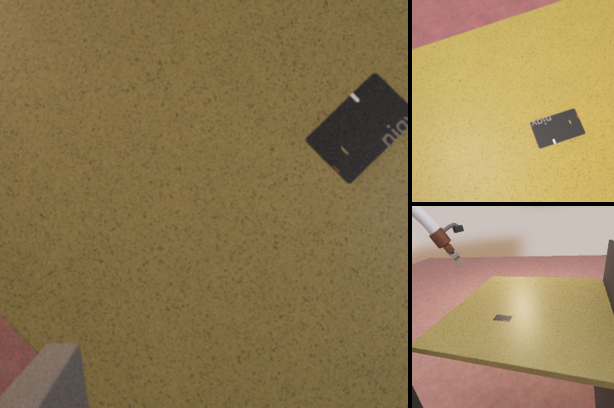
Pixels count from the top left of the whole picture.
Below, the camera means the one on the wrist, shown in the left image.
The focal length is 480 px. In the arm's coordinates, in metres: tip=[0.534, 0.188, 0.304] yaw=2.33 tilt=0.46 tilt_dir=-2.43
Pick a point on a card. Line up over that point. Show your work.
Card: at (361, 128)
Spot straight below the gripper: (279, 292)
Offset right in the image ≈ 0.067 m
Offset up in the image ≈ 0.138 m
Image right, in the arm's axes = (cos(yaw), sin(yaw)) = (cos(2.33), sin(2.33)) = (-0.688, 0.725)
Image up, in the arm's axes = (-sin(yaw), cos(yaw)) = (-0.725, -0.688)
Move = offset right × image right + offset up × image up = 0.067 × (-0.688, 0.725) + 0.138 × (-0.725, -0.688) = (-0.146, -0.046) m
Goal = tip + move = (0.534, 0.188) + (-0.146, -0.046) = (0.388, 0.142) m
Distance to move = √((-0.146)² + (-0.046)²) = 0.153 m
Lined up to begin with (within 0.02 m)? 0.153 ≥ 0.02, so no
